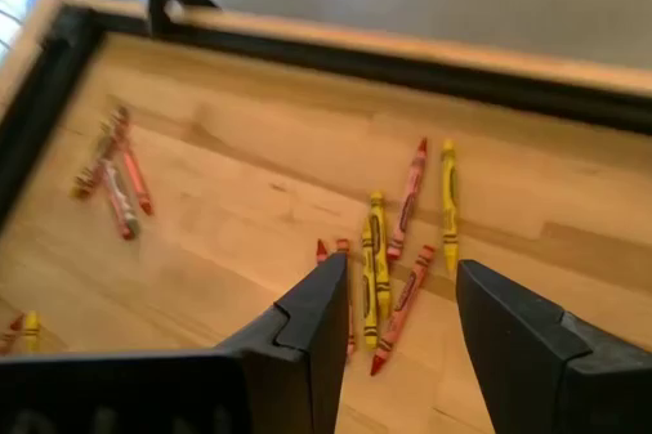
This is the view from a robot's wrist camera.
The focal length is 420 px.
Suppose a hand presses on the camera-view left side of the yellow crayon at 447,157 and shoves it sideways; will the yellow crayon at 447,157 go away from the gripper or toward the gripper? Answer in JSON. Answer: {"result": "away from the gripper"}
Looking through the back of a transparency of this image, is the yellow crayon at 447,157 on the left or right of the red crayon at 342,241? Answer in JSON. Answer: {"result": "left"}
